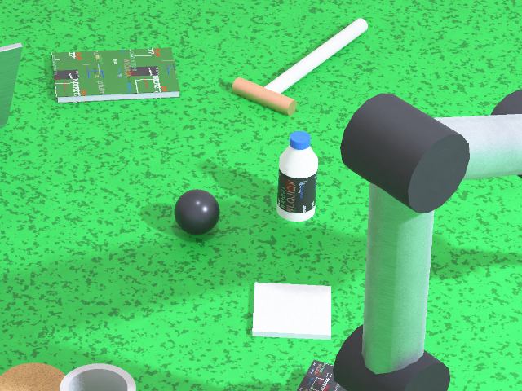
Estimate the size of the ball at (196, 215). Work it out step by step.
Physical size ≈ 6.5 cm
Opposite edges: (196, 189), (196, 234)
Apparent size = 234 − 189 = 45 px
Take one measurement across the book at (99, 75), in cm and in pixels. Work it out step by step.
Physical size ≈ 19.9 cm
Opposite edges: (54, 78), (175, 72)
Apparent size = √((175 − 54)² + (78 − 72)²) = 121 px
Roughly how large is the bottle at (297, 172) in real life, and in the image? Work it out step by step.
Physical size ≈ 13.9 cm
Opposite edges: (295, 221), (300, 131)
Apparent size = √((300 − 295)² + (221 − 131)²) = 90 px
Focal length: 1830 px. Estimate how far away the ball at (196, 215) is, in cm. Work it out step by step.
Distance = focal length × physical size ÷ apparent size = 1830 × 6.5 ÷ 45 = 264.3 cm
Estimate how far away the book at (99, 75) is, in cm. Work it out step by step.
Distance = focal length × physical size ÷ apparent size = 1830 × 19.9 ÷ 121 = 301.0 cm
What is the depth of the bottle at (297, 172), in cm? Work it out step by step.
Distance = focal length × physical size ÷ apparent size = 1830 × 13.9 ÷ 90 = 282.6 cm
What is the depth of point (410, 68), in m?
3.073
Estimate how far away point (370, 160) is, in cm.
200.3
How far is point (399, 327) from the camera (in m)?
2.140
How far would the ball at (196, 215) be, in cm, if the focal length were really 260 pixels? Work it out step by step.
Distance = focal length × physical size ÷ apparent size = 260 × 6.5 ÷ 45 = 37.6 cm
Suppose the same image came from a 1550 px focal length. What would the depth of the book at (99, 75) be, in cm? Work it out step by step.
Distance = focal length × physical size ÷ apparent size = 1550 × 19.9 ÷ 121 = 254.9 cm
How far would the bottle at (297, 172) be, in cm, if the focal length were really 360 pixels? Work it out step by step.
Distance = focal length × physical size ÷ apparent size = 360 × 13.9 ÷ 90 = 55.6 cm
